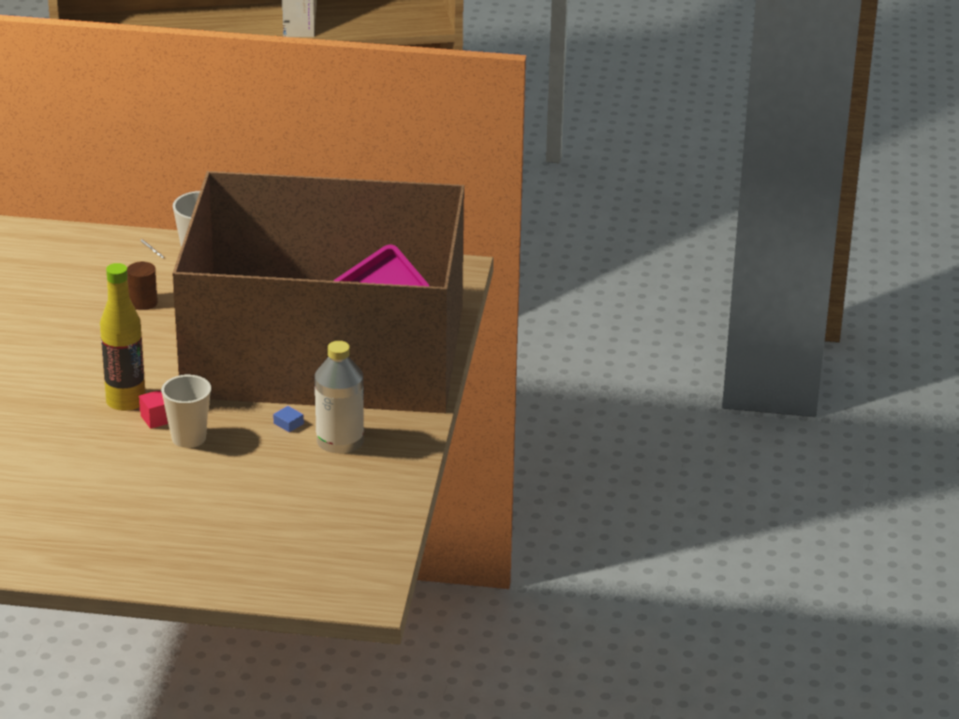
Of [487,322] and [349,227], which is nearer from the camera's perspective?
[349,227]

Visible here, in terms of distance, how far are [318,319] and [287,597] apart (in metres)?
0.478

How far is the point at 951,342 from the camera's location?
574.4 centimetres

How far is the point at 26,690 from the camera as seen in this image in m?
4.738

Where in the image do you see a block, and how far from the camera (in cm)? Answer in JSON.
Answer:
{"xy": [288, 418], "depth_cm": 382.5}

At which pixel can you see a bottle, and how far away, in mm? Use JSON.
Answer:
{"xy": [339, 402], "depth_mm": 3734}

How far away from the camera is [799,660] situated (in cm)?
484.2

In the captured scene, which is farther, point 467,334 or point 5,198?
point 5,198

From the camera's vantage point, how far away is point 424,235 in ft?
13.290

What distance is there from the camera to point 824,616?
4.950m

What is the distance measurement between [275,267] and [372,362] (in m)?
0.352

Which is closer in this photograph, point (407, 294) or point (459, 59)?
point (407, 294)

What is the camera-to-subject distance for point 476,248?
4585 millimetres

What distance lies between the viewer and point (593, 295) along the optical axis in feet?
19.293

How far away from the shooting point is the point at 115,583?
11.578ft

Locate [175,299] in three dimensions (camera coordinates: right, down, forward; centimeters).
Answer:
(-44.4, -8.8, 379.8)

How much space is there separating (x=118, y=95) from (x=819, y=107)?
4.644 ft

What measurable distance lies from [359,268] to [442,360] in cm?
25.9

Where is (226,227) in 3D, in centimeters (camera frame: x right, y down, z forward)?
(-39.7, -20.7, 407.1)
